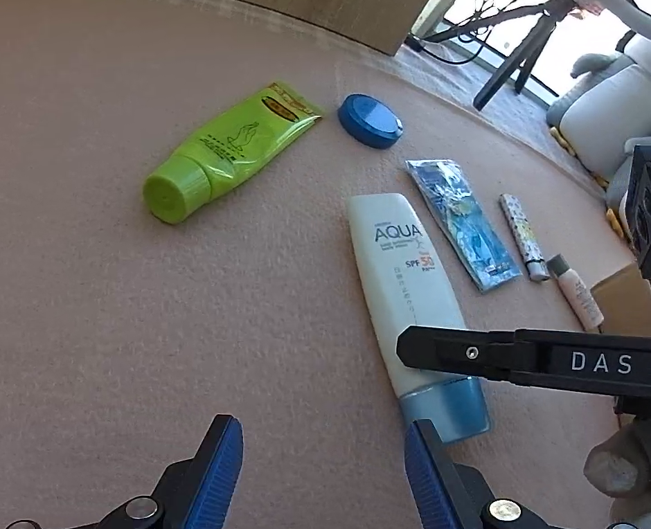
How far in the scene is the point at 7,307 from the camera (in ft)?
0.47

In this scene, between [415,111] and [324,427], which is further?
[415,111]

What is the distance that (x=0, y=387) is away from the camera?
12.6 cm

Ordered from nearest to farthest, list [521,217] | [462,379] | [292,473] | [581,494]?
[292,473]
[462,379]
[581,494]
[521,217]

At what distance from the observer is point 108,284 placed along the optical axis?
6.68 inches

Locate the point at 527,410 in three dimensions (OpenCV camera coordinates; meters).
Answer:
(0.131, 0.091, 0.242)

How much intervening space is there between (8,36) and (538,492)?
1.577ft

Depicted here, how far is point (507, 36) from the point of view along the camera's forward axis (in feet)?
1.78

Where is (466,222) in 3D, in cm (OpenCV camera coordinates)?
(10.2, -3.2, 29.9)

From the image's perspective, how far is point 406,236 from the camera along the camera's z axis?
0.767ft

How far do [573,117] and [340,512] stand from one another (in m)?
0.61

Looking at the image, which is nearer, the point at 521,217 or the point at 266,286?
the point at 266,286

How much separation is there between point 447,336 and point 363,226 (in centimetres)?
8.3

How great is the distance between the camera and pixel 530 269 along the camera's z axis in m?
0.32

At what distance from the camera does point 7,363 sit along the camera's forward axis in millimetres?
132

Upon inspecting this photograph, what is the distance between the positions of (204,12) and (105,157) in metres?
0.20

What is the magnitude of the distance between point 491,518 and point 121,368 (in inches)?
5.68

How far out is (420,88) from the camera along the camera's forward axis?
397mm

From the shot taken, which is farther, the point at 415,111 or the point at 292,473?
the point at 415,111

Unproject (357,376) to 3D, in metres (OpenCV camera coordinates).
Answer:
(0.015, 0.054, 0.201)

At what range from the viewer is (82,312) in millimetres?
158

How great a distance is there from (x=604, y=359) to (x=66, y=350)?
198mm

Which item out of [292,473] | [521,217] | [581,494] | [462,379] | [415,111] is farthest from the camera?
[415,111]
